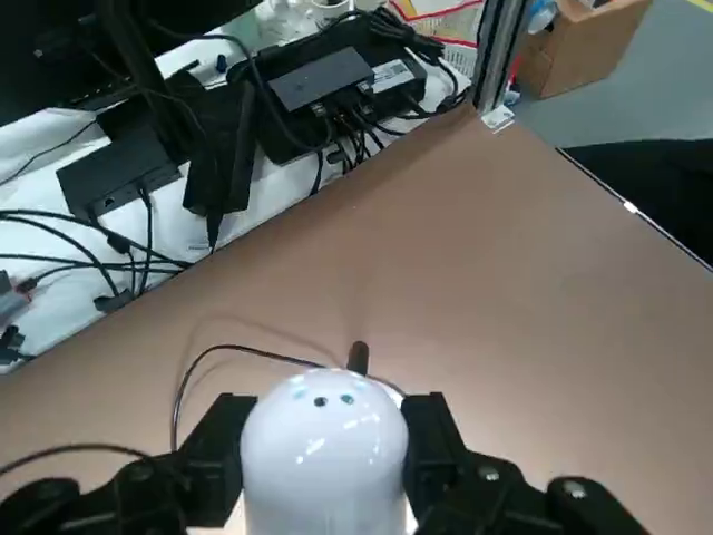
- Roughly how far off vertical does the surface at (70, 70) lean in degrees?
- 13 degrees.
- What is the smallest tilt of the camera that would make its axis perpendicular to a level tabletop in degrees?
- 29 degrees.
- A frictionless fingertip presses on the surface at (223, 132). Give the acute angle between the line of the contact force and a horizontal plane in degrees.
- 76 degrees.
